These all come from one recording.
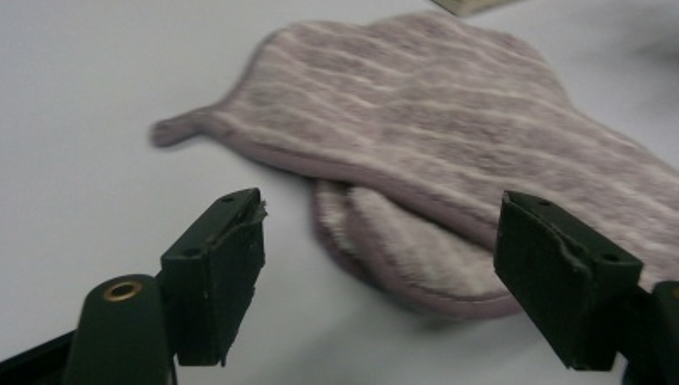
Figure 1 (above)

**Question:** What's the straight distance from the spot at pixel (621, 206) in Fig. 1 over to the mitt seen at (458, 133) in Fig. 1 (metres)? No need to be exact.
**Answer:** around 0.08 m

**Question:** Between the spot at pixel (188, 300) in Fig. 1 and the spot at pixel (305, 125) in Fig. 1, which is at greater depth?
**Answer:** the spot at pixel (305, 125) in Fig. 1

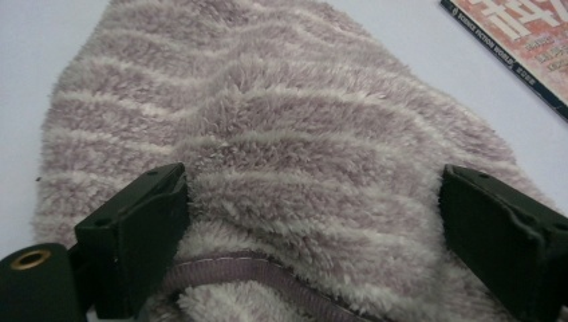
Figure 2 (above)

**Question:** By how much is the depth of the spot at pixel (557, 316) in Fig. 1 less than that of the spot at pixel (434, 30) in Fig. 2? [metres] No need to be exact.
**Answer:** 0.11 m

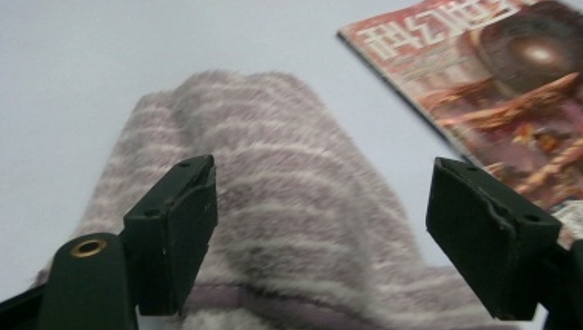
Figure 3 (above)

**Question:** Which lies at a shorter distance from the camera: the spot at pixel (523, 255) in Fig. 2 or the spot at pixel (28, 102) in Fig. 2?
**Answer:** the spot at pixel (523, 255) in Fig. 2

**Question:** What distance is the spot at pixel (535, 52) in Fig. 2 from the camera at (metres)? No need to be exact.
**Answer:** around 0.17 m

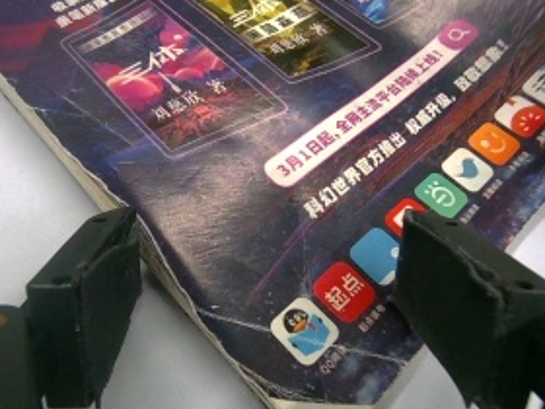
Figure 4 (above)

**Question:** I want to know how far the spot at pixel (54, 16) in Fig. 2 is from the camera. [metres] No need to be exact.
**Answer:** around 0.17 m

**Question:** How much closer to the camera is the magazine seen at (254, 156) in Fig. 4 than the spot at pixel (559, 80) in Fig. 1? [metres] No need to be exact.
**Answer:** 0.12 m

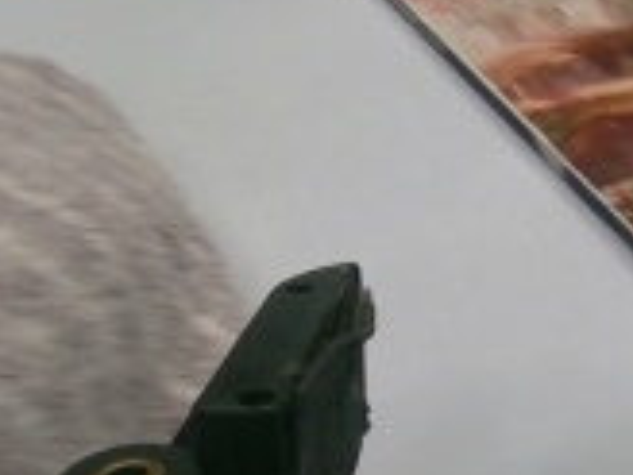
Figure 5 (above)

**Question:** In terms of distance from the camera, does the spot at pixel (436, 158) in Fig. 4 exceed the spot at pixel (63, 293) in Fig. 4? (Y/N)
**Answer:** Y

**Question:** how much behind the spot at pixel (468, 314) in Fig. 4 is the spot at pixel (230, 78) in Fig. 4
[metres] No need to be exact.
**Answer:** around 0.06 m

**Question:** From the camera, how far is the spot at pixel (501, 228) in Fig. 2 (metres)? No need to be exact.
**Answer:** around 0.07 m

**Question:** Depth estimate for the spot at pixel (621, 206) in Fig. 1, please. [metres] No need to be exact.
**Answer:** around 0.16 m

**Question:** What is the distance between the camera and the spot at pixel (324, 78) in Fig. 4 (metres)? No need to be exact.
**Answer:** around 0.15 m

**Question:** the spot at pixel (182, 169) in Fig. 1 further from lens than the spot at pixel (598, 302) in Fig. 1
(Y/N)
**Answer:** Y

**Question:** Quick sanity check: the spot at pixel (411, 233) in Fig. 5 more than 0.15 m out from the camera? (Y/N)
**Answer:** Y

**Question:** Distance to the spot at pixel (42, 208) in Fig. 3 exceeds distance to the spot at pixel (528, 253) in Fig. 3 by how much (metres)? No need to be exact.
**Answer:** around 0.12 m

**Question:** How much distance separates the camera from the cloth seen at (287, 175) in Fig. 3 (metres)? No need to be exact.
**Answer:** around 0.14 m

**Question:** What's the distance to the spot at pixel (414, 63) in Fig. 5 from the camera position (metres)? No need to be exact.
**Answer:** around 0.27 m

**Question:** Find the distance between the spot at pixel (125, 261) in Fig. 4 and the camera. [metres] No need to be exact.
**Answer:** around 0.08 m

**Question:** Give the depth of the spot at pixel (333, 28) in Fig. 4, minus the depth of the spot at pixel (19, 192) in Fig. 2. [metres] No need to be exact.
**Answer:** 0.04 m

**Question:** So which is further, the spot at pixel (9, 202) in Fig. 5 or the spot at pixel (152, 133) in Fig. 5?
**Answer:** the spot at pixel (152, 133) in Fig. 5

